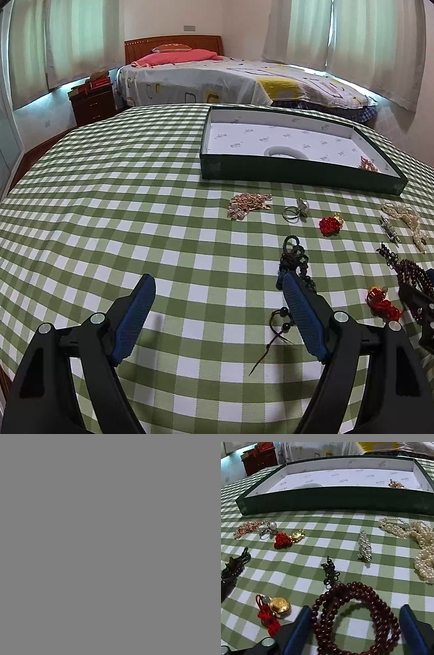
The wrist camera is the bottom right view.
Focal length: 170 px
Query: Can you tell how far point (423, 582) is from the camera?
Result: Somewhere near 127 mm.
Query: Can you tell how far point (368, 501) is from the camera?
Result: Somewhere near 213 mm.
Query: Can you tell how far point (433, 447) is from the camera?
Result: Somewhere near 663 mm.
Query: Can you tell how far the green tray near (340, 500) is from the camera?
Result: Somewhere near 223 mm.
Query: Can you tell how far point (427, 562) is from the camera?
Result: Somewhere near 137 mm.
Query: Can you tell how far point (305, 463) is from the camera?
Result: Somewhere near 398 mm.
